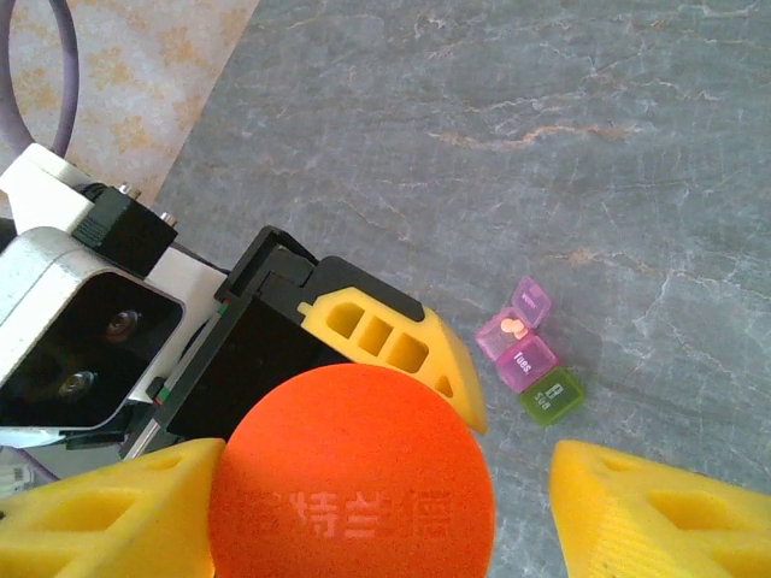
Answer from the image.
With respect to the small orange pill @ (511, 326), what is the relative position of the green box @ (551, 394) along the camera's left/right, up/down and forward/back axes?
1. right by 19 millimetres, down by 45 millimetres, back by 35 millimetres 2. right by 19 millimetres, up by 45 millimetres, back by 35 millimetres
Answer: 1
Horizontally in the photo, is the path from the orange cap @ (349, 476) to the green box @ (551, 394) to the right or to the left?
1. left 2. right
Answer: 2
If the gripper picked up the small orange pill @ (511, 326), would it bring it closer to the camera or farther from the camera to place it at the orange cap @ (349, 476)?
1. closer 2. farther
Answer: 1
